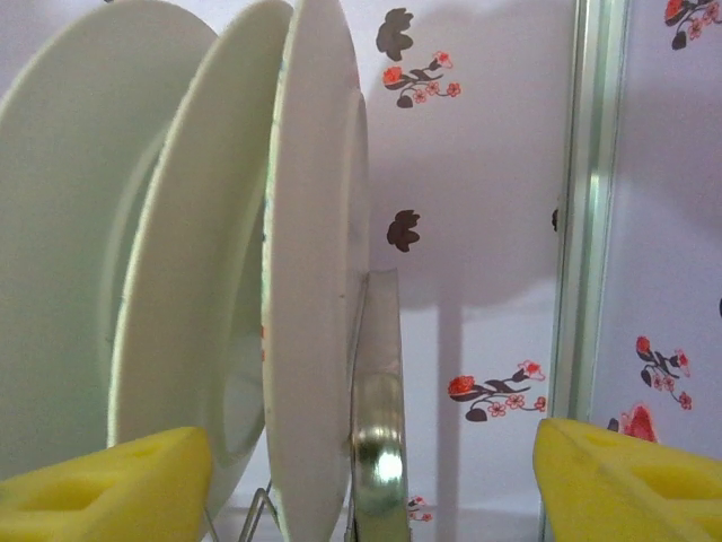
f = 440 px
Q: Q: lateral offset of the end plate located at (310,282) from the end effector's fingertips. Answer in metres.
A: 0.016 m left.
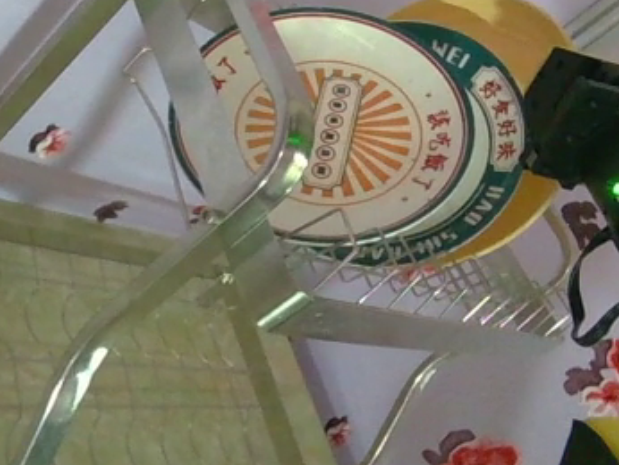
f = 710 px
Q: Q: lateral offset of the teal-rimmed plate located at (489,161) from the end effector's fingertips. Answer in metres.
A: 0.135 m right.
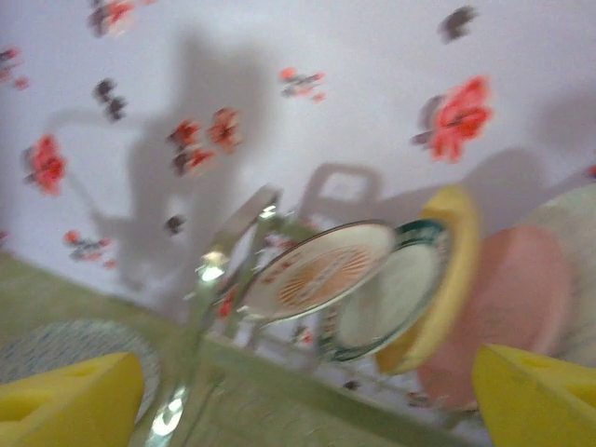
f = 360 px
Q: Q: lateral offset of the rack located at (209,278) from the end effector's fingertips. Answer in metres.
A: 0.080 m left.
